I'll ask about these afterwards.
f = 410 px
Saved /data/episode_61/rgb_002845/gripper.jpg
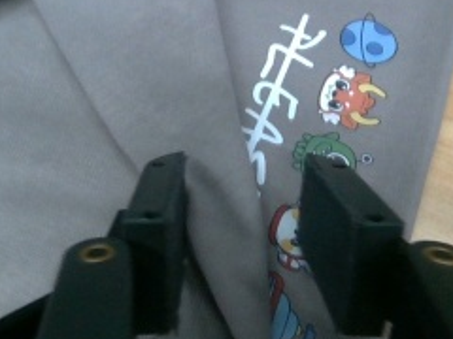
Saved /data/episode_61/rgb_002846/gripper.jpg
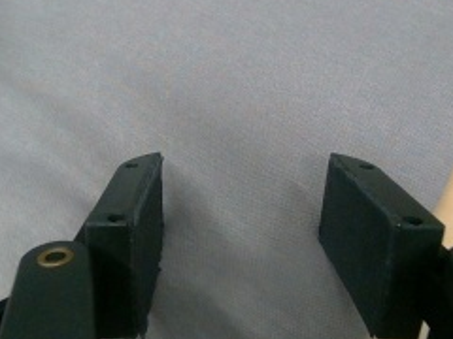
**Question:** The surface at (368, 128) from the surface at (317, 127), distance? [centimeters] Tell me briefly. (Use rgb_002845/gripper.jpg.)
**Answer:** approx 1.4 cm

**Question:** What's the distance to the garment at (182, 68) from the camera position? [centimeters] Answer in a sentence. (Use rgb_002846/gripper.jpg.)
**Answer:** It's about 13.0 cm away.

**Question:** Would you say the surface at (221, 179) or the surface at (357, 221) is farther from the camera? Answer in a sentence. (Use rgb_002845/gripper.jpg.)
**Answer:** The surface at (221, 179) is the more distant one.

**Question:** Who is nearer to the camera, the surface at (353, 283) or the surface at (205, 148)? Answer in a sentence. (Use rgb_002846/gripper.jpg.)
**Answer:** The surface at (353, 283) is nearer.

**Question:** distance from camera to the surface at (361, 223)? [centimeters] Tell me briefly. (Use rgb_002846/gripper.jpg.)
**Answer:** About 7.8 cm.

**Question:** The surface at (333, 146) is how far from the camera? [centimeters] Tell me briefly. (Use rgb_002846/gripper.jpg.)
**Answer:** Close to 11.0 cm.

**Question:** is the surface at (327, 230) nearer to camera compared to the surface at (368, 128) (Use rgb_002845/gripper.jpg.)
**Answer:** Yes

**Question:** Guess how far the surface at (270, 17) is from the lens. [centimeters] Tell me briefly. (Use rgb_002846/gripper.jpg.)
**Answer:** 14.8 cm from the camera.

